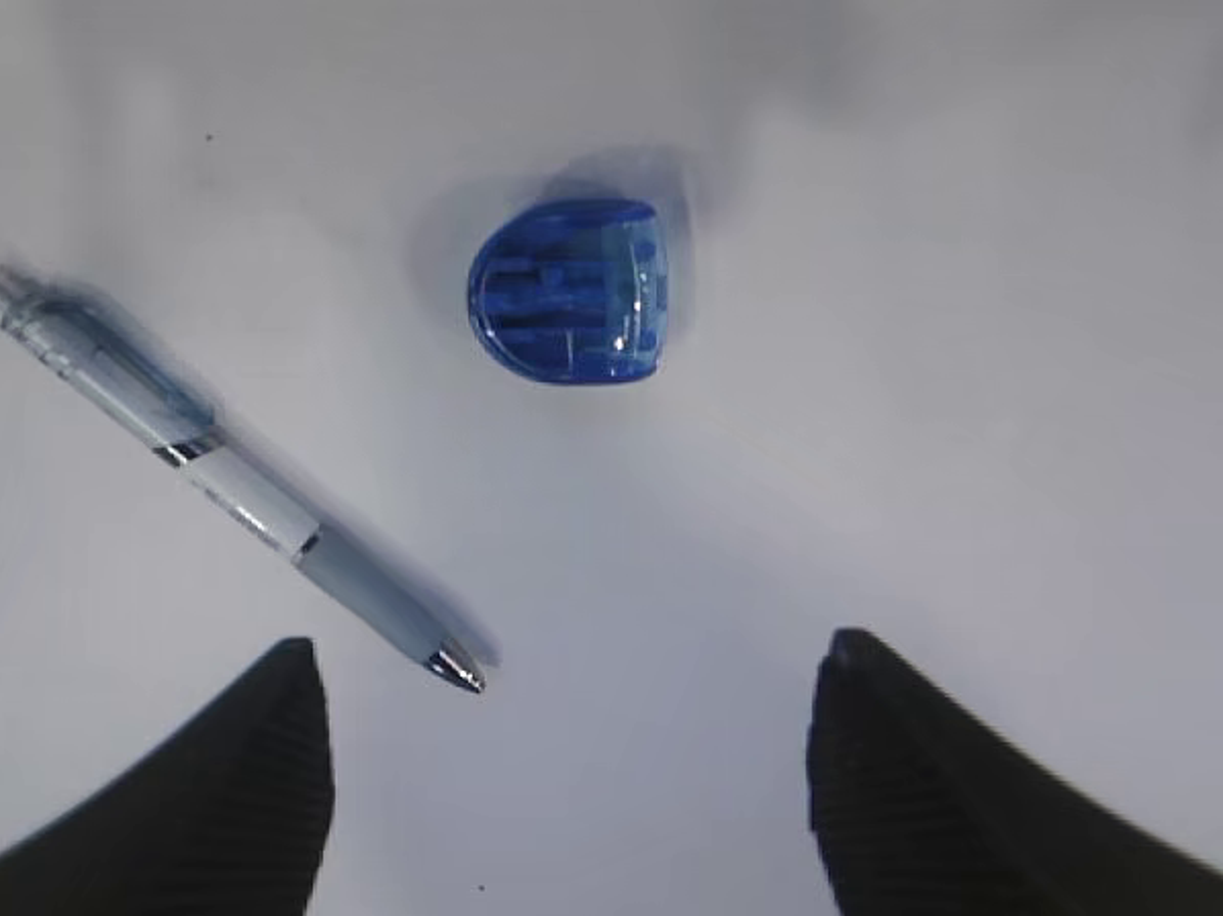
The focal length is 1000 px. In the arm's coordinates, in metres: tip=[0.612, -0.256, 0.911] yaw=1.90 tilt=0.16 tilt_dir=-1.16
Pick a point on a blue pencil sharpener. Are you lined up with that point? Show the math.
Blue pencil sharpener: at (571, 281)
Spot straight below the gripper: (627, 380)
Error right in the image ~ -0.012 m
Error up in the image ~ 0.020 m
Image right, in the arm's axes = (cos(yaw), sin(yaw)) = (cos(1.90), sin(1.90)) = (-0.323, 0.946)
Image up, in the arm's axes = (-sin(yaw), cos(yaw)) = (-0.946, -0.323)
Move = error right * image right + error up * image up = -0.012 * (-0.323, 0.946) + 0.020 * (-0.946, -0.323) = (-0.015, -0.018) m
Target = tip + move = (0.612, -0.256) + (-0.015, -0.018) = (0.597, -0.274) m
Distance to move = sqrt((-0.015)**2 + (-0.018)**2) = 0.023 m
Lined up (within 0.02 m)? 0.023 >= 0.02, so no
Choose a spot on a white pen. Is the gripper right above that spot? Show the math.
White pen: at (62, 326)
Spot straight below the gripper: (627, 380)
Error right in the image ~ -0.128 m
Error up in the image ~ 0.003 m
Image right, in the arm's axes = (cos(yaw), sin(yaw)) = (cos(1.90), sin(1.90)) = (-0.323, 0.946)
Image up, in the arm's axes = (-sin(yaw), cos(yaw)) = (-0.946, -0.323)
Move = error right * image right + error up * image up = -0.128 * (-0.323, 0.946) + 0.003 * (-0.946, -0.323) = (0.039, -0.122) m
Target = tip + move = (0.612, -0.256) + (0.039, -0.122) = (0.651, -0.378) m
Distance to move = sqrt(0.039**2 + (-0.122)**2) = 0.128 m
Lined up (within 0.02 m)? 0.128 >= 0.02, so no
